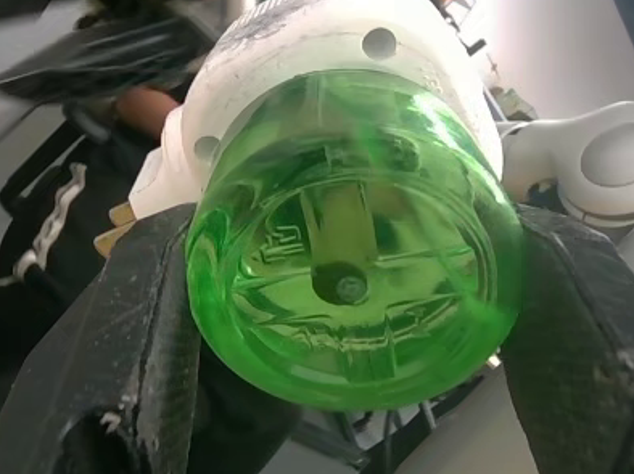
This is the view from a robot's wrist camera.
Operator: In this image, is the translucent green bottle narrower than 2 cm? (yes/no)
Robot: no
